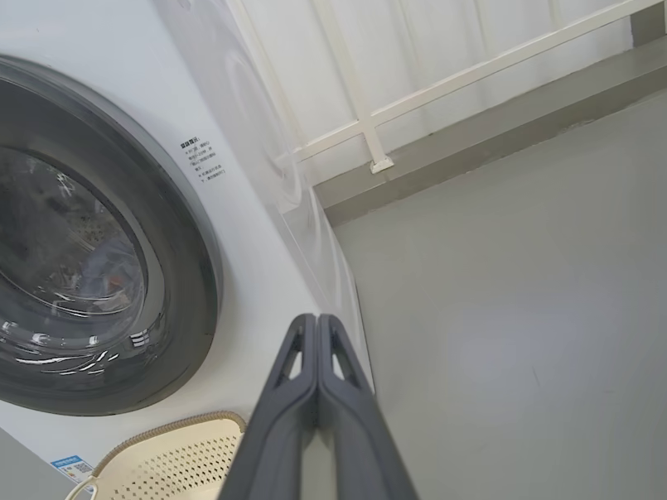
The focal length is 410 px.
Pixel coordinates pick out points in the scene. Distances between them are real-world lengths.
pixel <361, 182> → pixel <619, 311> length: 66.9 centimetres
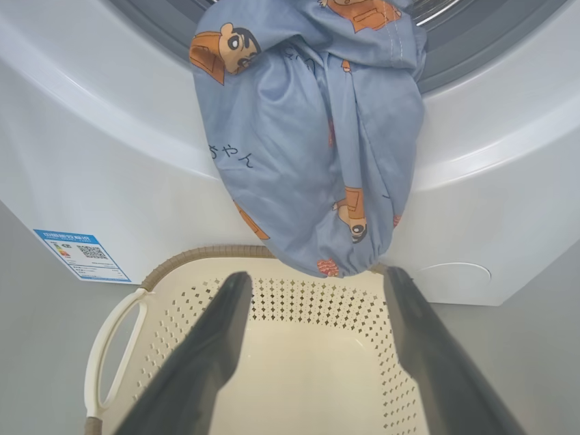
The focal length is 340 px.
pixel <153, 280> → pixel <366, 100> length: 24.0 centimetres
